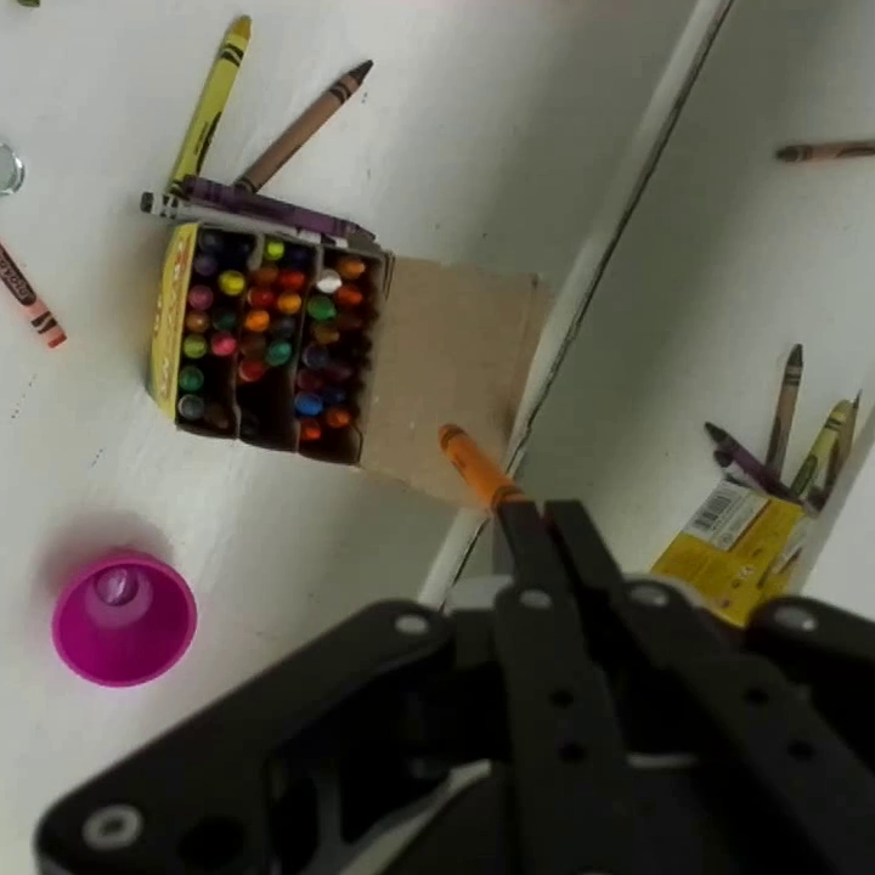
pink cup position in the image = (x=123, y=619)
